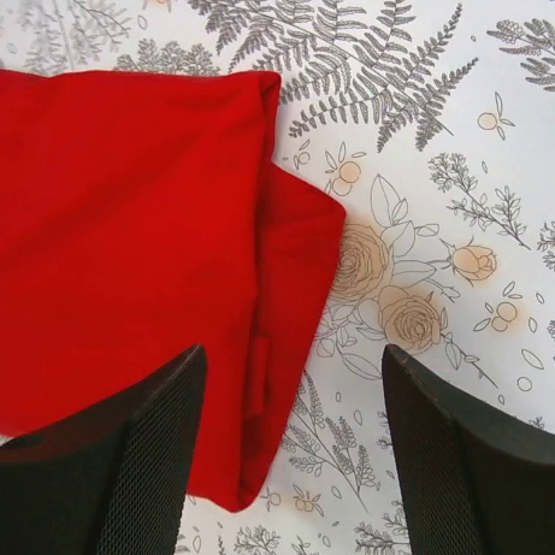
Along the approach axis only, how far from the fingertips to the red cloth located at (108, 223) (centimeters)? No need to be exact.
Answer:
10 centimeters.
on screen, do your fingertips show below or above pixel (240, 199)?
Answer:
Below.
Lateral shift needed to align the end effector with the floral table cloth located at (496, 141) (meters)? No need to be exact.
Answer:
Right: 0.09 meters.
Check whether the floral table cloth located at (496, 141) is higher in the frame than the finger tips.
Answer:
Yes.
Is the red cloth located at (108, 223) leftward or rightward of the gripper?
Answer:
Left.
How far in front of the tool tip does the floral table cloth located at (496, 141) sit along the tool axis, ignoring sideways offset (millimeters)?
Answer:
110 millimeters.
